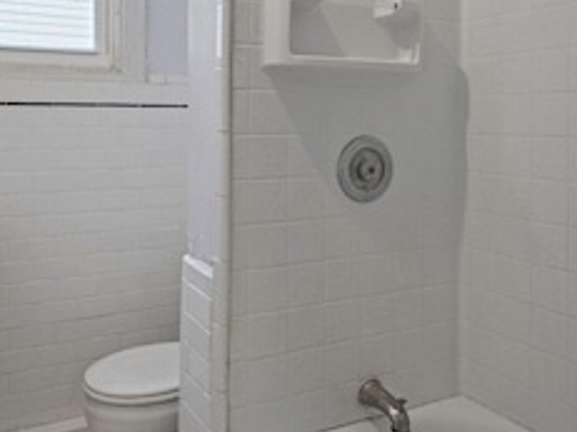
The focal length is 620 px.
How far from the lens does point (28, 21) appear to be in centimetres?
220

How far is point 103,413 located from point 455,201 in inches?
47.4

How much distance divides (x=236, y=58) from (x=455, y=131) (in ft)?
2.26

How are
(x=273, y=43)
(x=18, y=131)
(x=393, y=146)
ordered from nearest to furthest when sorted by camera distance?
1. (x=273, y=43)
2. (x=393, y=146)
3. (x=18, y=131)

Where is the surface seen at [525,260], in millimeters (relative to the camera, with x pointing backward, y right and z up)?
(-1584, 600, -99)

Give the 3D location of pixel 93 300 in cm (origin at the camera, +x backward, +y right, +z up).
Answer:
(-239, -71, -29)

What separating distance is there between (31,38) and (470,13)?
60.8 inches

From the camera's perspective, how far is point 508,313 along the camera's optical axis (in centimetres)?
165

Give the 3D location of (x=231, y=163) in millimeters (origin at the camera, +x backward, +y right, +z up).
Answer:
(-1413, -128, 130)

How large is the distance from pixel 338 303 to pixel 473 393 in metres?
0.51

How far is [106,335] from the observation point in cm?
243

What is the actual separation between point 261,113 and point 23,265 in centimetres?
126

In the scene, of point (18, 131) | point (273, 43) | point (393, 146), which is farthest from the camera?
point (18, 131)

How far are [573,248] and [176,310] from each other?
1.58 metres

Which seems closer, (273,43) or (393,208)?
(273,43)

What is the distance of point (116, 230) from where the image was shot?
2.39 m

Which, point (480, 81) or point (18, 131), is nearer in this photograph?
point (480, 81)

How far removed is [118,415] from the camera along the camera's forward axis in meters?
1.95

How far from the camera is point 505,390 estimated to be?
1690 mm

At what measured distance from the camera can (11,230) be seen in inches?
87.2

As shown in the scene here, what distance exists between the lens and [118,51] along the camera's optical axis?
7.53ft

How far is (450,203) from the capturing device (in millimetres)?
1740

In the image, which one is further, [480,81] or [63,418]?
[63,418]
